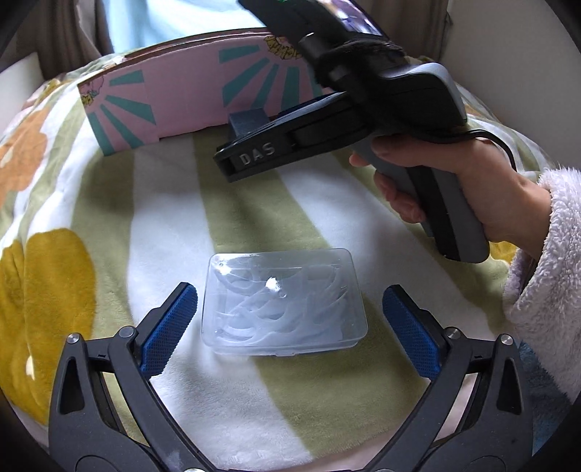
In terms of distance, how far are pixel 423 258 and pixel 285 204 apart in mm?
115

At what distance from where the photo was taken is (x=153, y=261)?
135 mm

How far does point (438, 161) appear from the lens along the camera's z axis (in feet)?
0.242

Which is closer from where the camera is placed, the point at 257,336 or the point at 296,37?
the point at 296,37

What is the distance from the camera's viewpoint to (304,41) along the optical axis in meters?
0.075

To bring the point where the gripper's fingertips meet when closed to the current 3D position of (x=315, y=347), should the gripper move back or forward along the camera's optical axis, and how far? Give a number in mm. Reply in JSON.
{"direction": "back", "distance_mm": 27}

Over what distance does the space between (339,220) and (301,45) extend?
0.124 m

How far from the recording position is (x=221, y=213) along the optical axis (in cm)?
16.8

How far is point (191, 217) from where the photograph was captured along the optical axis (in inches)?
6.38

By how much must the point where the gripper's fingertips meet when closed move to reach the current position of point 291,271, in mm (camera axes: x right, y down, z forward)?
(1, -6, -1)

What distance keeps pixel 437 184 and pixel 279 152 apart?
0.282 ft

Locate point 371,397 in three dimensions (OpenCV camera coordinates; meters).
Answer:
(0.043, 0.093, 0.086)

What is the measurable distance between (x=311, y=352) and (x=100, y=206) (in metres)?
0.212

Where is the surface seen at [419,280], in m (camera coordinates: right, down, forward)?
(0.088, 0.040, 0.132)

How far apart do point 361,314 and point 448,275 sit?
80mm

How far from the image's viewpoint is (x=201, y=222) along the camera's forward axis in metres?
0.161

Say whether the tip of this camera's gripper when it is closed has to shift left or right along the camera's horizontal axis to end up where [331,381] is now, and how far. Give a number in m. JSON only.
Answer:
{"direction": "right", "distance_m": 0.021}

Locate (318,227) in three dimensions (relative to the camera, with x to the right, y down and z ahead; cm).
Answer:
(2.0, 0.4, 16.3)

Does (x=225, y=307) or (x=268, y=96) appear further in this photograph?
(x=268, y=96)

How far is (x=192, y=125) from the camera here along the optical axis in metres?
0.208

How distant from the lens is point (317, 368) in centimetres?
9.8

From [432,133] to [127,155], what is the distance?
0.877 ft

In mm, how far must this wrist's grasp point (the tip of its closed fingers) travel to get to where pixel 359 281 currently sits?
43

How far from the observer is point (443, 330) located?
6.5 centimetres

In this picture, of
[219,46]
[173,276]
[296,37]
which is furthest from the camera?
[219,46]

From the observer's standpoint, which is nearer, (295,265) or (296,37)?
(296,37)

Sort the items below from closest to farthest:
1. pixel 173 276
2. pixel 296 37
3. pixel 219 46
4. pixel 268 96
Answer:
1. pixel 296 37
2. pixel 173 276
3. pixel 219 46
4. pixel 268 96
